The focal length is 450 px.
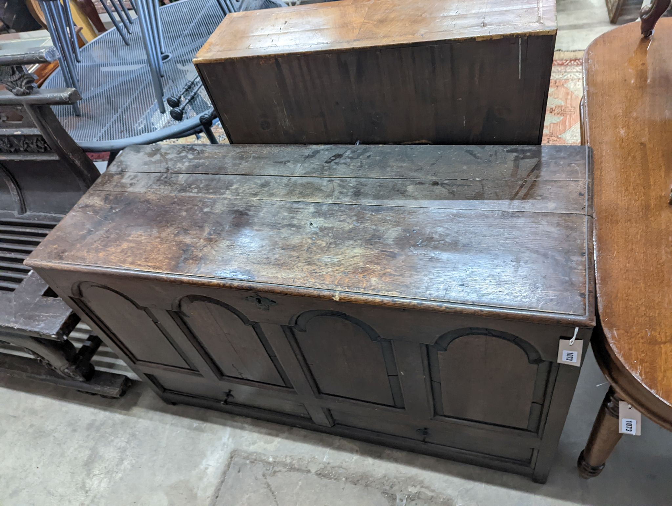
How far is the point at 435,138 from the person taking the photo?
4.26 feet

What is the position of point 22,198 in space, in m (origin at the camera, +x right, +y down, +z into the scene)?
(-1.38, -0.24, 1.96)

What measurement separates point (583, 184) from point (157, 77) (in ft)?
6.25

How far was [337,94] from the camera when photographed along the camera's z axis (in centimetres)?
126

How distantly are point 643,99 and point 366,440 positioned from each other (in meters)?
1.41

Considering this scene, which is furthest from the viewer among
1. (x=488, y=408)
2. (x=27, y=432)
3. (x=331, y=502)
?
(x=27, y=432)

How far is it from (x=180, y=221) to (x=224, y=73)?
1.48ft

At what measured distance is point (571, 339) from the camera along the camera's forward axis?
0.85 meters

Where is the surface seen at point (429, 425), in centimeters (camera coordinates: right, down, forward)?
(28, 51, 132)

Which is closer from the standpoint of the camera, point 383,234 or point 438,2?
point 383,234

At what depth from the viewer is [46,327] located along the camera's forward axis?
146cm

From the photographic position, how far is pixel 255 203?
119 centimetres

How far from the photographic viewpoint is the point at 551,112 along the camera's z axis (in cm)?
249

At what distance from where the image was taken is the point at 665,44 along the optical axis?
151cm

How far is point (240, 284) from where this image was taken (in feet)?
3.30

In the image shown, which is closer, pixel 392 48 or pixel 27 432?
pixel 392 48

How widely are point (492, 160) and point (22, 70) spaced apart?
1532 mm

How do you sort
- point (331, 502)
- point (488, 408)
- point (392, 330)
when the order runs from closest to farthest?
point (392, 330) → point (488, 408) → point (331, 502)

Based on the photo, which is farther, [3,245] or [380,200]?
[3,245]

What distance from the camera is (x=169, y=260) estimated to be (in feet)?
3.61

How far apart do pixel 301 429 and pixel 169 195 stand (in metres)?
0.97

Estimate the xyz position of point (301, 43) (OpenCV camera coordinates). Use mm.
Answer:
(-94, -572, 1218)

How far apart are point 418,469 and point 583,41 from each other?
290cm
